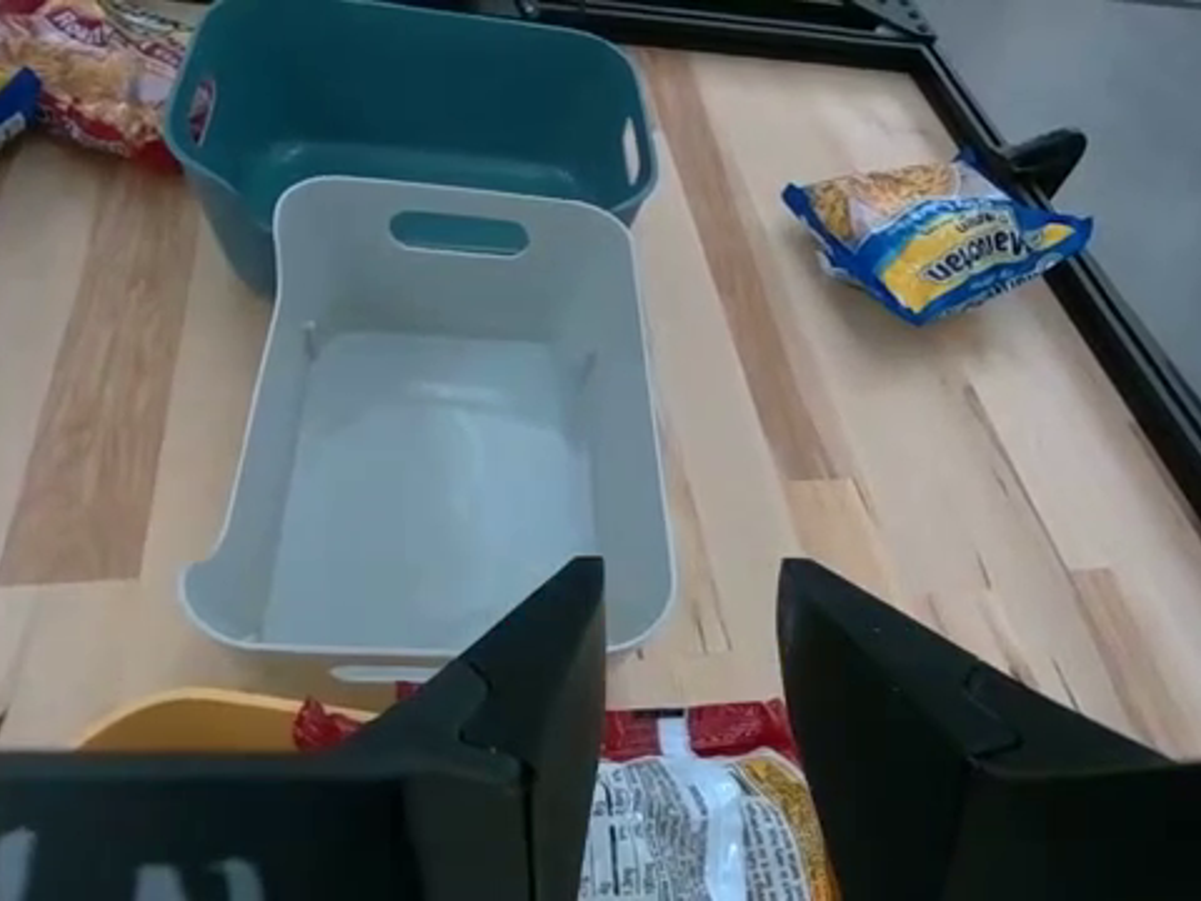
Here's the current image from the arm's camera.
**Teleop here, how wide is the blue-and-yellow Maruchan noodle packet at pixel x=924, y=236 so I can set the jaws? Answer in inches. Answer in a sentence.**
The span of the blue-and-yellow Maruchan noodle packet at pixel x=924, y=236 from edge to edge is 6.0 inches.

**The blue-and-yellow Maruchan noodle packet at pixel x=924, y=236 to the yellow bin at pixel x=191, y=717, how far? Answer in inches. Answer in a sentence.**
The yellow bin at pixel x=191, y=717 lies at a distance from the blue-and-yellow Maruchan noodle packet at pixel x=924, y=236 of about 15.7 inches.

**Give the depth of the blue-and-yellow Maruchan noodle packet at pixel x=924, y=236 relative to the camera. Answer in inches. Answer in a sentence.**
Relative to the camera, the blue-and-yellow Maruchan noodle packet at pixel x=924, y=236 sits at a depth of 17.0 inches.

